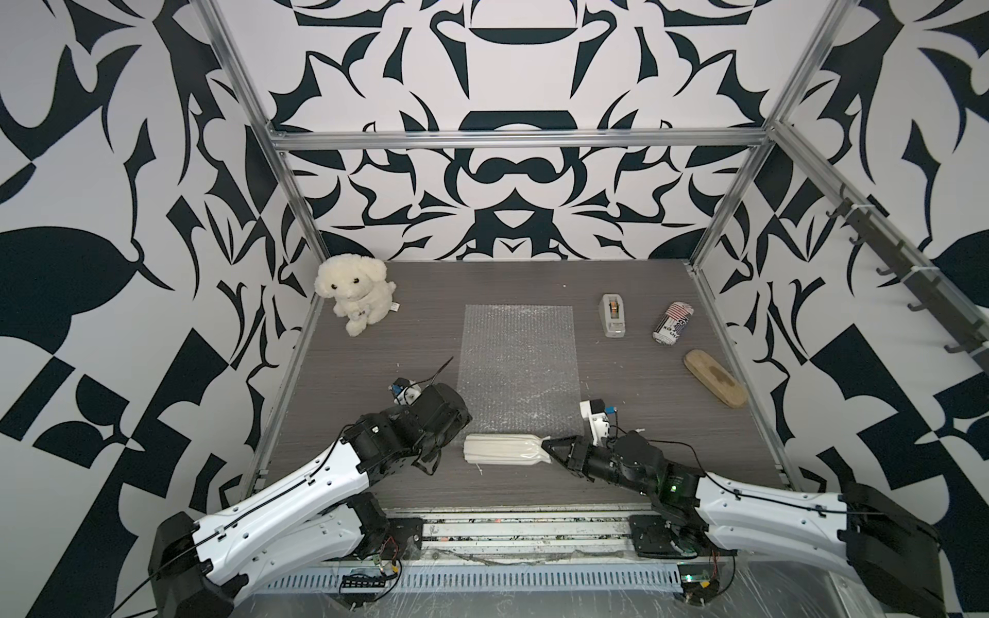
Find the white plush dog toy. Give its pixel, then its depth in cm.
(364, 295), 99.2 cm
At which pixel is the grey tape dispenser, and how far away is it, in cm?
(613, 307), 105.5 cm
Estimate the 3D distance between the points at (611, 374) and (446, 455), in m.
0.448
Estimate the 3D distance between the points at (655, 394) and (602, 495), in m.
0.279
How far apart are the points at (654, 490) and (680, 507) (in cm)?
4.1
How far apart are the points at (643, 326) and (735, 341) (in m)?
0.282
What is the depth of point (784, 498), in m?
0.523
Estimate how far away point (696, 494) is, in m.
0.599
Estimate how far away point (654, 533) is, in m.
0.756
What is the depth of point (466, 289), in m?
1.268
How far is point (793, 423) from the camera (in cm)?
91.0
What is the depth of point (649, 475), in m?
0.621
